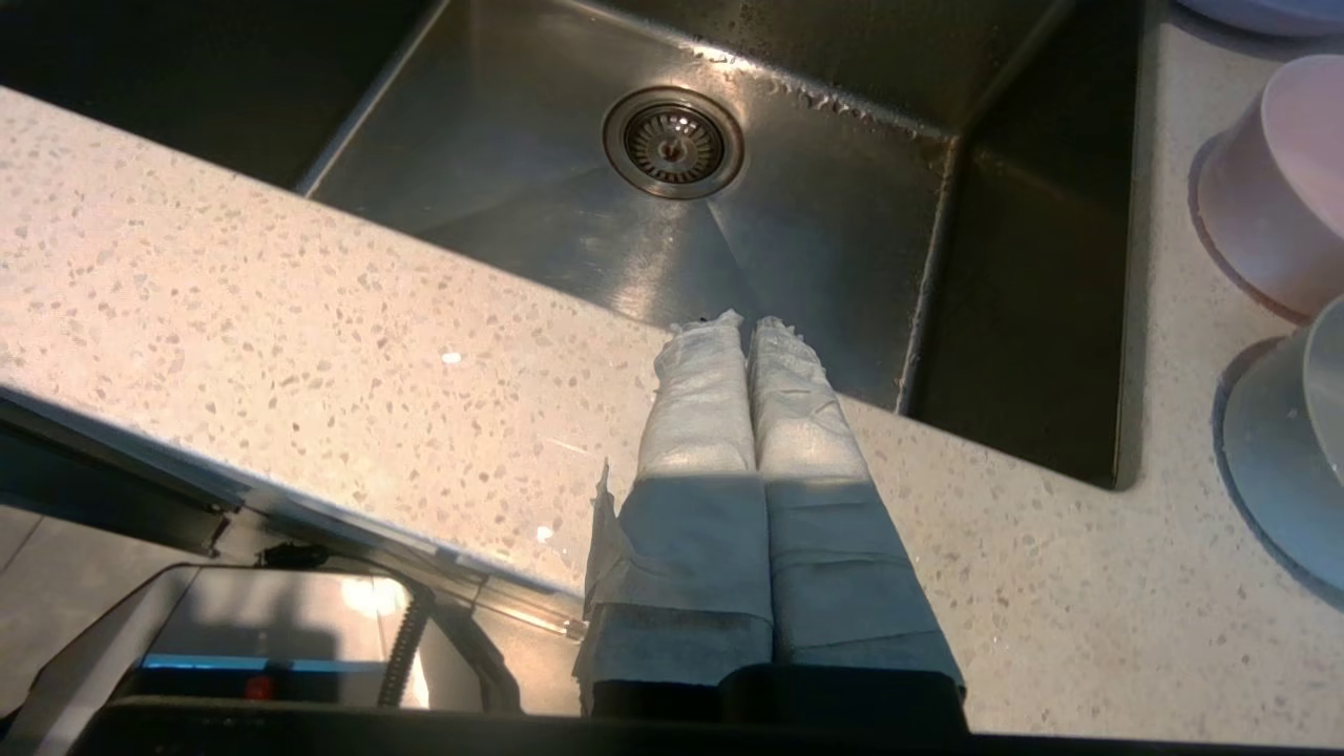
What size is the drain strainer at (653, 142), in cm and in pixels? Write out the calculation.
Real size ≈ 11.5 cm
Edge pixels: (605, 142), (740, 142)
Size in the image = 740 − 605 = 135 px
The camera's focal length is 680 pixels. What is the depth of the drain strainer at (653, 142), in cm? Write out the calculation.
Distance = focal length × real size ÷ size in the image = 680 × 11.5 ÷ 135 = 57.9 cm
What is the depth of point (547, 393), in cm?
23.5
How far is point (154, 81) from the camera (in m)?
0.367
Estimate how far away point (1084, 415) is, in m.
0.293
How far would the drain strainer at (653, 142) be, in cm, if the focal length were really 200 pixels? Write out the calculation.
Distance = focal length × real size ÷ size in the image = 200 × 11.5 ÷ 135 = 17.0 cm
